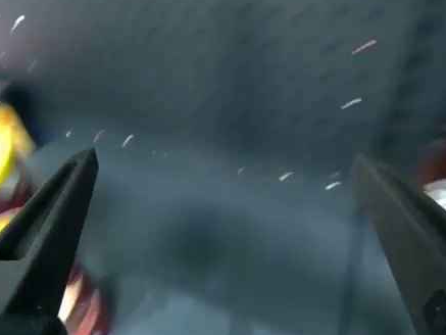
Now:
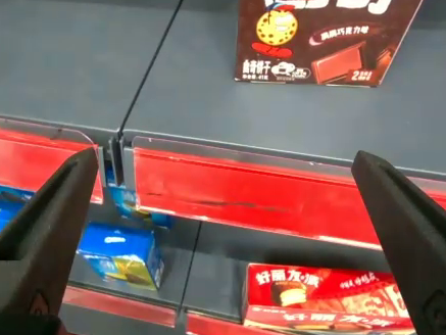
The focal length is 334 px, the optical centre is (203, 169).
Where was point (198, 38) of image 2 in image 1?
out of view
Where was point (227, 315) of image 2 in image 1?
out of view
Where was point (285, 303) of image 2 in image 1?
out of view
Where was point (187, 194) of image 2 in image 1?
out of view
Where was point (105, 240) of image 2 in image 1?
out of view
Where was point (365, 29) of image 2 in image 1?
out of view
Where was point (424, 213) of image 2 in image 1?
on the gripper
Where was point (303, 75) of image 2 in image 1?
out of view
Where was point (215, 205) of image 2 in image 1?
out of view
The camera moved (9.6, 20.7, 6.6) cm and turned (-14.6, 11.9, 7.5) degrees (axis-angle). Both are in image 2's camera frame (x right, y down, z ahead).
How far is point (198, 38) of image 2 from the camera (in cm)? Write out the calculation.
Match in image 1: out of view, so can't triangulate
Depth ~ 25.4 cm
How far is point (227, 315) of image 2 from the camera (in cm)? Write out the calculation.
Match in image 1: out of view, so can't triangulate
Depth ~ 50.8 cm
